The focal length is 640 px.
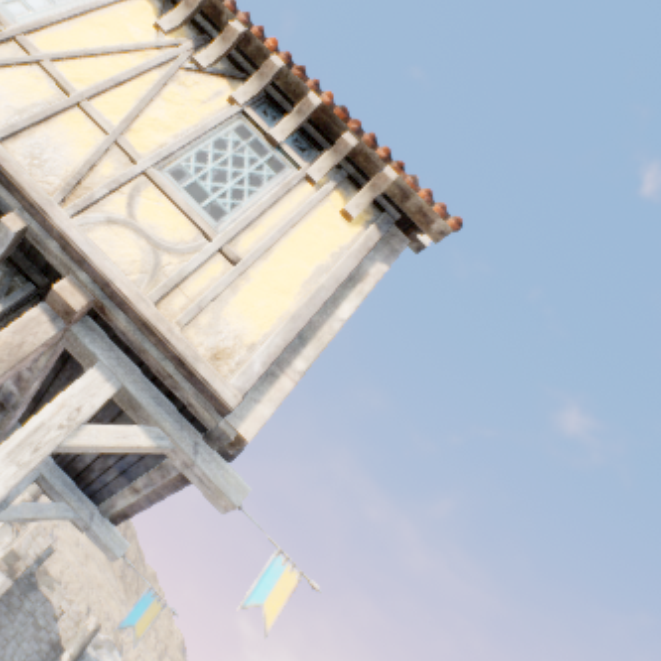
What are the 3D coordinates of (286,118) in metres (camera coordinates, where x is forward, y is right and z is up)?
(5.97, -0.44, 2.06)

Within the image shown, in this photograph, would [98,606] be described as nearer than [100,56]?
No

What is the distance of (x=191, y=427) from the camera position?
185 inches

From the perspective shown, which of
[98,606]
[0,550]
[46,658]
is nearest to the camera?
[0,550]

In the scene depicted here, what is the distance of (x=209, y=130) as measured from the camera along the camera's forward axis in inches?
216

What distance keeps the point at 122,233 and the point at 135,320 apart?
70 cm

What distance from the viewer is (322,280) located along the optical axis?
5.48 meters

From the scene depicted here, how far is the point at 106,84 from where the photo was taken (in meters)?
5.00

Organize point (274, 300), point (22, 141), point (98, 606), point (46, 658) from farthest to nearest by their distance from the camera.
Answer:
point (98, 606) > point (46, 658) > point (274, 300) > point (22, 141)

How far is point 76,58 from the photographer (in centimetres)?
497

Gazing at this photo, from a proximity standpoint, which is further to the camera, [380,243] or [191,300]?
[380,243]

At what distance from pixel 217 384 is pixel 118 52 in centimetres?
318

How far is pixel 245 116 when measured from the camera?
5881 mm

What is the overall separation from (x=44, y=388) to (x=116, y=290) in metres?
2.07

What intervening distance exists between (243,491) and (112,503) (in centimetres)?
232

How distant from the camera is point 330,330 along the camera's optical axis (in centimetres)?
547

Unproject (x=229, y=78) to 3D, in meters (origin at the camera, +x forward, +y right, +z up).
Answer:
(5.99, -1.01, 2.50)

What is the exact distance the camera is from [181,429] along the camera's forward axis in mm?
4648

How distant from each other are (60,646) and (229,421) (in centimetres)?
4094

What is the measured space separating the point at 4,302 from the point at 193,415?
1.63m

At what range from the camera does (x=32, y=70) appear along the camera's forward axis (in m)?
4.66

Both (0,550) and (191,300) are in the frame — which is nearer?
(191,300)

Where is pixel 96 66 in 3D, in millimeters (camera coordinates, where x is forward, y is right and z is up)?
(5068, -2035, 2305)
